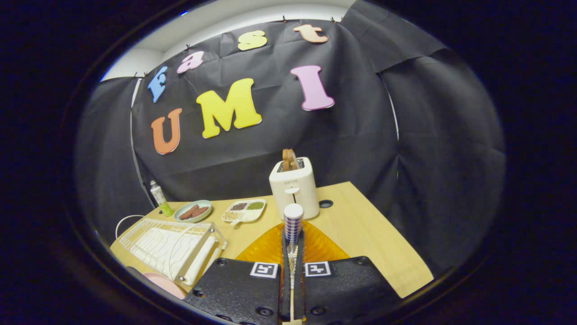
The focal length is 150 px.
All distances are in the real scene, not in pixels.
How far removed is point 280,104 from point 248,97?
173 millimetres

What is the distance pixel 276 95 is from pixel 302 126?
228 mm

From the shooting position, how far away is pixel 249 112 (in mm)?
657

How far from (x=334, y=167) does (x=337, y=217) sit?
38.7cm

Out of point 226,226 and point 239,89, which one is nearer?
point 226,226

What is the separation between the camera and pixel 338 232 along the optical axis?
321mm

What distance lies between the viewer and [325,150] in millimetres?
712

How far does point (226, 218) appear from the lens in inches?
18.40

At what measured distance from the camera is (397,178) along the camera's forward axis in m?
0.693

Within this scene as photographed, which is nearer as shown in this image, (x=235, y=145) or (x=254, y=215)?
(x=254, y=215)

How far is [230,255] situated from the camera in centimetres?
28.4

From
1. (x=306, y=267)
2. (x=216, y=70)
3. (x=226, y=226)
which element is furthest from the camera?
(x=216, y=70)

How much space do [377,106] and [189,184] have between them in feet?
3.933

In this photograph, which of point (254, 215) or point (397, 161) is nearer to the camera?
point (254, 215)

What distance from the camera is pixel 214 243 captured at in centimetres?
33.0

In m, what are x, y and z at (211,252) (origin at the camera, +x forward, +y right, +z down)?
(0.283, -0.225, 0.273)

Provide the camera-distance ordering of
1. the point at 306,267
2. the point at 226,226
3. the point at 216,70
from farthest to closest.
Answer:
1. the point at 216,70
2. the point at 226,226
3. the point at 306,267

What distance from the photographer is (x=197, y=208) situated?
57.1 cm

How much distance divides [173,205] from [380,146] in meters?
1.333

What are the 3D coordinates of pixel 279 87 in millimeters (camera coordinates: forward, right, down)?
(630, -66, -453)

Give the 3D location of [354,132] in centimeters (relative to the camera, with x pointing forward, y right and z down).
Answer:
(68.6, 31.6, -19.7)

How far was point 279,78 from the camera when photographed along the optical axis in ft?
2.024

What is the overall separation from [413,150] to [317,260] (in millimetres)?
756
